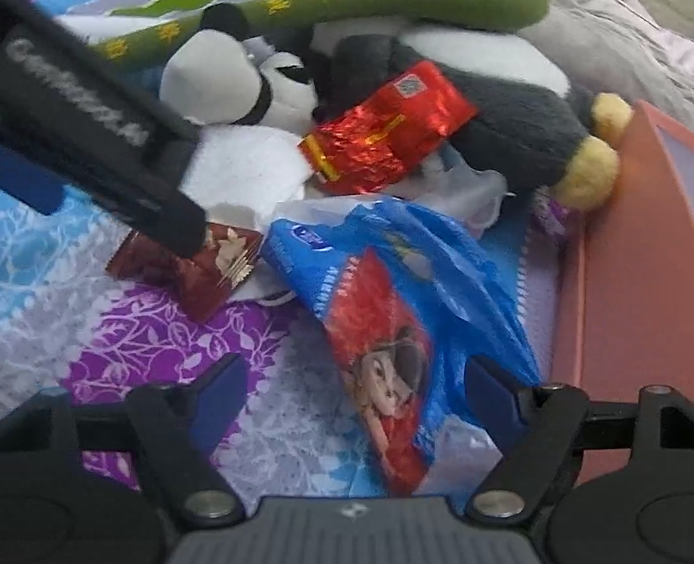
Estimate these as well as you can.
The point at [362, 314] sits 19.4 cm from the camera.
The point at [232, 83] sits 26.3 cm from the camera.
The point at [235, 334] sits 21.8 cm from the camera.
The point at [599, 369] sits 19.7 cm from the camera.
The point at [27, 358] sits 17.8 cm from the camera.
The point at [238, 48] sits 26.2 cm from the camera.
